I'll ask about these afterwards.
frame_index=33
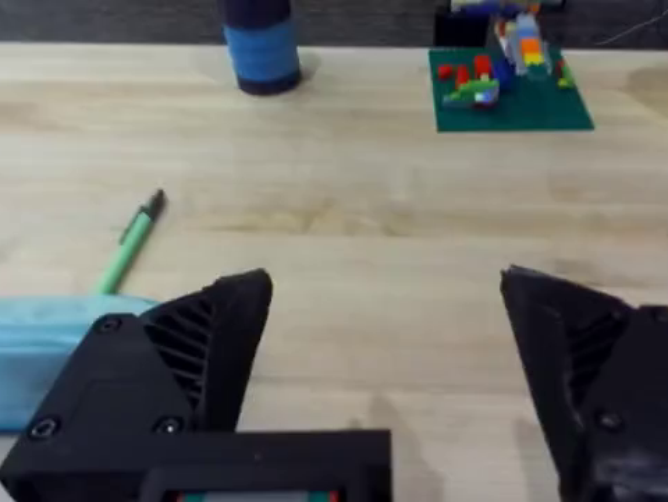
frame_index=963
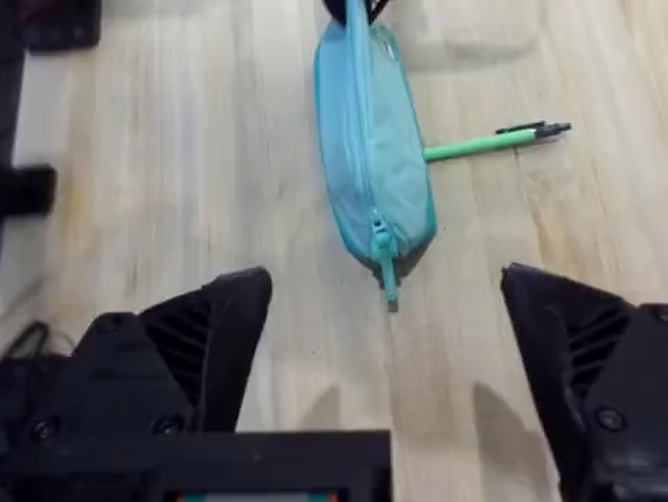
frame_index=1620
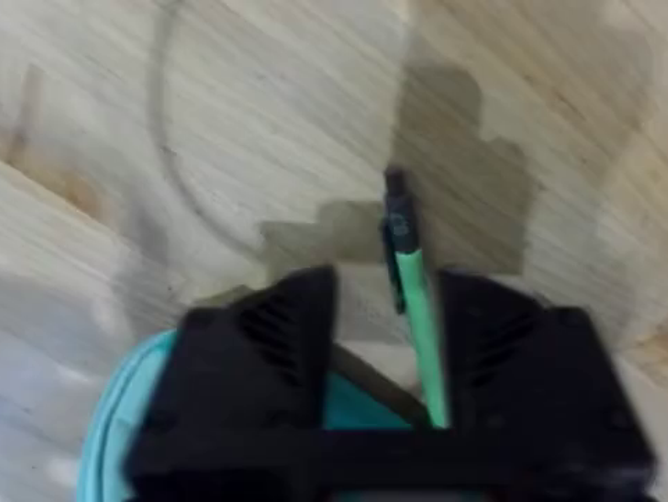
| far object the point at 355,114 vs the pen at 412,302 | pen at 412,302 |
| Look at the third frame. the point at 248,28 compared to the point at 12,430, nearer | point at 248,28 |
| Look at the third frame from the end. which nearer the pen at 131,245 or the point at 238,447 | point at 238,447 |
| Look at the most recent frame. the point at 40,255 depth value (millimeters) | 235 |
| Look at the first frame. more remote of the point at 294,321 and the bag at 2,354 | point at 294,321 |
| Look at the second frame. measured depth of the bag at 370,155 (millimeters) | 354 |
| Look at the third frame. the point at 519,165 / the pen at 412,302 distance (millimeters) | 69 |
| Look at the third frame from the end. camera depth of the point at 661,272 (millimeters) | 380 |
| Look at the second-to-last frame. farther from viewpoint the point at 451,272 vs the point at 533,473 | point at 451,272 |
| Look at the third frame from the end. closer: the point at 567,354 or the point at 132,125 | point at 567,354 |
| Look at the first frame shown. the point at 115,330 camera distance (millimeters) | 144 |
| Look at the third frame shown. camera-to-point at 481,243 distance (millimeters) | 194 |
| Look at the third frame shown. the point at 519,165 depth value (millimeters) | 176 |
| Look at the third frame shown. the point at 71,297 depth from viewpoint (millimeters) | 245 |
